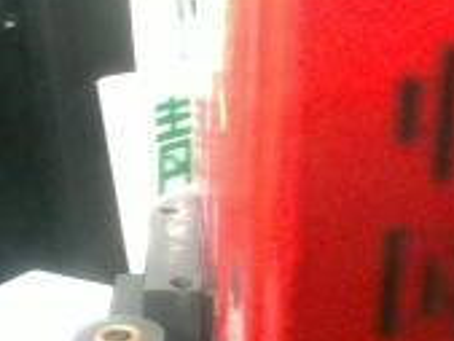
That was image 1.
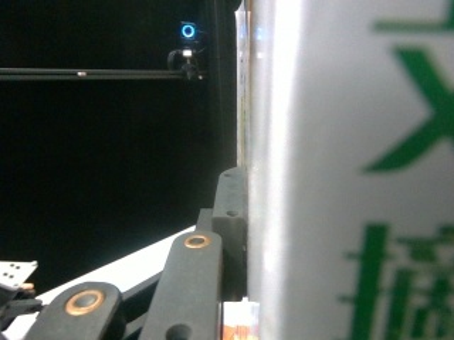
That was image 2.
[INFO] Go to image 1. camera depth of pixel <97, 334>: 7.3 cm
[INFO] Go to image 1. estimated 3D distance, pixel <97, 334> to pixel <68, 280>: 70.1 cm
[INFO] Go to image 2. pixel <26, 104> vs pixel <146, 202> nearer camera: pixel <26, 104>
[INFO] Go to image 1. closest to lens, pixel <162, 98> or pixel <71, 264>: pixel <162, 98>
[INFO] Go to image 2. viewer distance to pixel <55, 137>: 120.0 cm
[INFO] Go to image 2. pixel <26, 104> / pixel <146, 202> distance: 64.4 cm
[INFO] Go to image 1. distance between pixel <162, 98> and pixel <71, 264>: 142.0 cm
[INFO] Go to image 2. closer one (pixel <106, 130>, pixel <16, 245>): pixel <16, 245>
